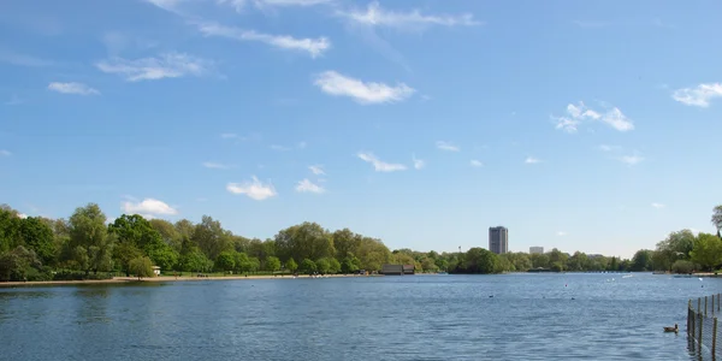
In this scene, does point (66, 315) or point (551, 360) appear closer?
point (551, 360)

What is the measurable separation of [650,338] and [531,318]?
58.2 feet

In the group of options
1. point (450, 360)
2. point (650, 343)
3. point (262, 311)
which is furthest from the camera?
point (262, 311)

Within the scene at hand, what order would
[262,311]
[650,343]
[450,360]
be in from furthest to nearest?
[262,311] → [650,343] → [450,360]

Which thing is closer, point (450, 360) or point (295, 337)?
point (450, 360)

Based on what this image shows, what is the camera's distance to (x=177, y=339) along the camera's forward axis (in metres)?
45.5

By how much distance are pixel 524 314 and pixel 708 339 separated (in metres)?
26.5

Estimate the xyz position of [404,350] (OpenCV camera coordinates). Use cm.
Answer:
(255, 987, 4044)

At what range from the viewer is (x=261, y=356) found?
126 ft

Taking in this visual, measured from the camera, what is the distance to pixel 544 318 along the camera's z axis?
63562mm

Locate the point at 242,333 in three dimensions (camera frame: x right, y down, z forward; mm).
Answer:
(-8409, 10885, 49500)

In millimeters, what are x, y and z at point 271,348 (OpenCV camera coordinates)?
(-5357, 10030, 41688)

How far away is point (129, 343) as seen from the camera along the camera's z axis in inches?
1704

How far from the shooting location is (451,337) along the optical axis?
47500mm

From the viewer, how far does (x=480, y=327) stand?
5425 centimetres

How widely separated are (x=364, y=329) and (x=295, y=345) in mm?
11002

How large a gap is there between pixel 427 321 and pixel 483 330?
7.91 meters

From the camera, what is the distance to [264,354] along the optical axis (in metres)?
39.2

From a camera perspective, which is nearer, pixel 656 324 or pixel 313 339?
pixel 313 339

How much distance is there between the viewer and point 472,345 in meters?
43.0

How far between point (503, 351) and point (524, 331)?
12040 mm

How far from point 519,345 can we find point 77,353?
85.0ft

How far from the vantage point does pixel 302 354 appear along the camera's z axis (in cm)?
3909
